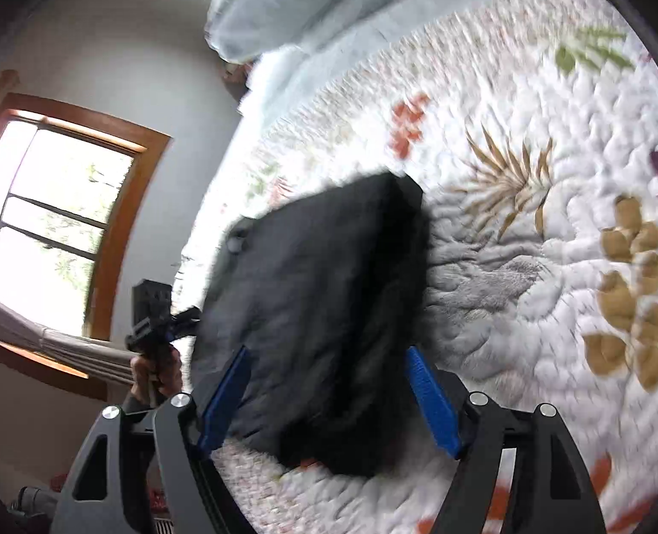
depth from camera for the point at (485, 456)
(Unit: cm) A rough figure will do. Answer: It's 4 cm away.
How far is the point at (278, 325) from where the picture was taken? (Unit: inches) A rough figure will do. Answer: It's 6 in away.
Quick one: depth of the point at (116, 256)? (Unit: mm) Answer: 1144 mm.
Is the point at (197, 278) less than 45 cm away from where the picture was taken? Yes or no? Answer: No
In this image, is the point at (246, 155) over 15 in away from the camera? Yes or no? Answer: Yes
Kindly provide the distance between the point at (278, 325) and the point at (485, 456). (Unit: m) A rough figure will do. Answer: Around 0.14 m, point to point.
